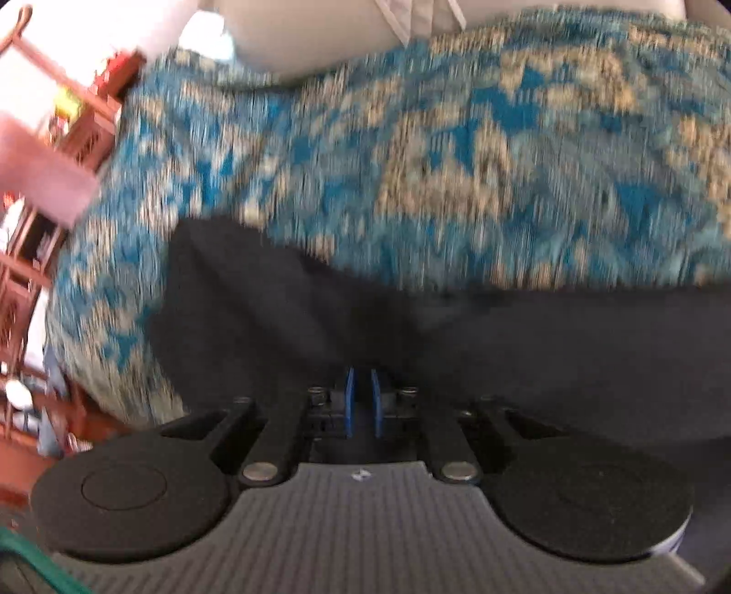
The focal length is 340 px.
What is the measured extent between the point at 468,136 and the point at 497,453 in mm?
217

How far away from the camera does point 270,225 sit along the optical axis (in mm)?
313

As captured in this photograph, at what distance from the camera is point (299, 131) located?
0.39 meters

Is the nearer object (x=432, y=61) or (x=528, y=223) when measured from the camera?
(x=528, y=223)

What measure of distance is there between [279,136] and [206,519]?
17.88 inches

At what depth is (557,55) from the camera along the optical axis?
206 mm

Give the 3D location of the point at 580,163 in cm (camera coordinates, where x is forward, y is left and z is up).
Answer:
(15.8, -12.8, 7.4)

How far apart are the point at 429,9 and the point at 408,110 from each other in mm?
169

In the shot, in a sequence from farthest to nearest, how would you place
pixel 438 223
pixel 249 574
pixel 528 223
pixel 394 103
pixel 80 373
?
pixel 80 373, pixel 394 103, pixel 438 223, pixel 528 223, pixel 249 574

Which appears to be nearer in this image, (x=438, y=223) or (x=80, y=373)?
(x=438, y=223)

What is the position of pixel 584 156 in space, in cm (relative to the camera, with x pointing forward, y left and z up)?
(15.8, -13.2, 7.9)

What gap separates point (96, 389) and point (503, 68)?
0.63m

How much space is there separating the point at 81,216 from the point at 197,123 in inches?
11.15

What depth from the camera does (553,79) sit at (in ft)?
0.65

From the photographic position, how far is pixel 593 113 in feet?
0.54

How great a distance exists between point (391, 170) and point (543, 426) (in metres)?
0.22

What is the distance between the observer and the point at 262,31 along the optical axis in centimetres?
41.6

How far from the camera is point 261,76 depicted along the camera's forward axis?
0.46m

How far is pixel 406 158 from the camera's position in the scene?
0.25m

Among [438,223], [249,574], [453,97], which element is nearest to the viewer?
[249,574]

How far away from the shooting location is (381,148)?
10.69 inches

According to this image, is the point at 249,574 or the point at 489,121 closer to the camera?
the point at 249,574

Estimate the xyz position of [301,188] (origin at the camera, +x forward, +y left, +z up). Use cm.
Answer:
(31.2, 5.6, 9.8)
